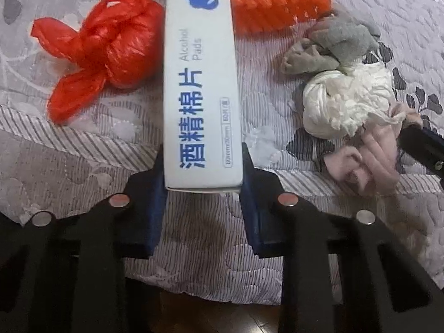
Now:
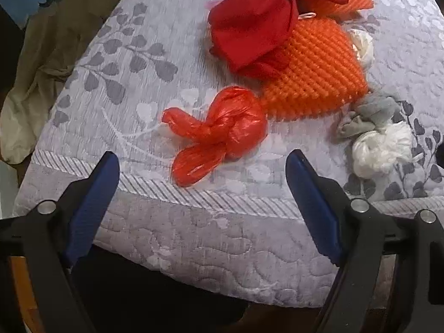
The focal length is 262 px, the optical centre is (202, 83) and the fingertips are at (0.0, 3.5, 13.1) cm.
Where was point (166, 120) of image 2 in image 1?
[35, 33]
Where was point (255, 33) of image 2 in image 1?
out of view
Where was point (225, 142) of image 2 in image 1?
[103, 63]
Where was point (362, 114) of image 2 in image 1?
[320, 43]
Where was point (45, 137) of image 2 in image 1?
out of view
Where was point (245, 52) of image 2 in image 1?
out of view
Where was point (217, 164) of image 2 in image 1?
[99, 96]
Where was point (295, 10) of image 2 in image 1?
out of view
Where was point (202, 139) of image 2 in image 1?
[74, 57]
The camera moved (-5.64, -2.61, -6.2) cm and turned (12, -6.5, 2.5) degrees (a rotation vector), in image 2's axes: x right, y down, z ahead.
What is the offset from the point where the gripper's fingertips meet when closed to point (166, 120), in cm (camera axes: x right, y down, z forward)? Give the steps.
In image 1: (35, 33)
Lens distortion: too large to triangulate
Depth by eye ≈ 20.8 cm
Right of the camera = (x - centre x) * depth / focal length = (166 - 202) * 20.8 / 262 = -2.9 cm
Down from the camera = (y - centre y) * depth / focal length = (120 - 83) * 20.8 / 262 = 2.9 cm
Offset = (right, down, depth) - fingertips = (-2.9, 2.9, 20.8) - (0.0, 3.5, 13.1) = (-2.9, -0.6, 7.7) cm
Is that point where the fingertips would close? no
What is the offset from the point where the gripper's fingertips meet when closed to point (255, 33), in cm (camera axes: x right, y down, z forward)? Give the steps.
In image 1: out of view, so can't triangulate
Depth by eye ≈ 25.2 cm
Right of the camera ≈ 5.3 cm
Down from the camera ≈ -5.0 cm
Offset = (right, down, depth) - fingertips = (5.3, -5.0, 25.2) - (0.0, 3.5, 13.1) = (5.3, -8.5, 12.1) cm
Is that point where the fingertips would close? no
